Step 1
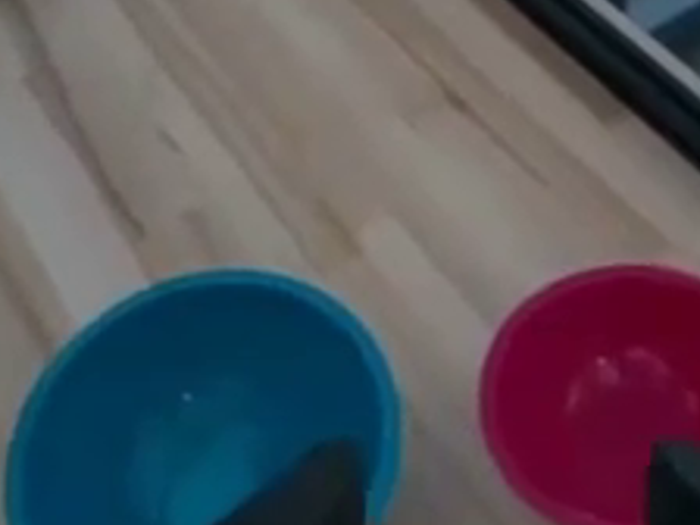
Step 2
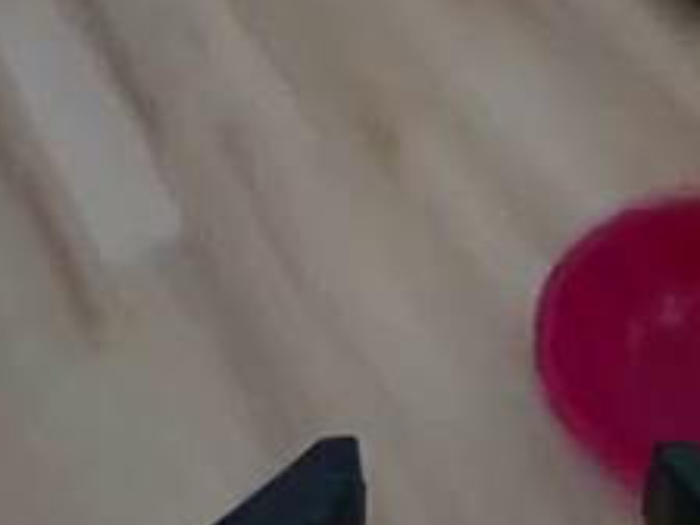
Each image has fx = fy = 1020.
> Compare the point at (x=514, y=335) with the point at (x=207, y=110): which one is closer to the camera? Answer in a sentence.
That would be the point at (x=514, y=335).
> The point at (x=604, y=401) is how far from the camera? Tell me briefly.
About 35.8 centimetres from the camera.
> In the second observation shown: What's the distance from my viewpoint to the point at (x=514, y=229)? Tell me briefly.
Close to 42.6 centimetres.
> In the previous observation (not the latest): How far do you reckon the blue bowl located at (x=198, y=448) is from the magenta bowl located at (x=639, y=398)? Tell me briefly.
Approximately 18.9 centimetres.
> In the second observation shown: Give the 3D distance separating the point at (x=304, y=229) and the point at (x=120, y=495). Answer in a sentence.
I get 13.5 centimetres.
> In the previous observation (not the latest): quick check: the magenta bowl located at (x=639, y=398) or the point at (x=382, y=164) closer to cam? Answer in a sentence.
It's the magenta bowl located at (x=639, y=398).
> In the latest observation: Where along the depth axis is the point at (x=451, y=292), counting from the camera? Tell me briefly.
Close to 41.7 centimetres.
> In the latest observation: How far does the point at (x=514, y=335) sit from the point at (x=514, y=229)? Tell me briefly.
5.0 centimetres or so.
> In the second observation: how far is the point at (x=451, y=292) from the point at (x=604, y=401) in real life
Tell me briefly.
approx 8.6 centimetres
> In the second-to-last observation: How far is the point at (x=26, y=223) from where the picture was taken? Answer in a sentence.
I'd estimate 55.5 centimetres.
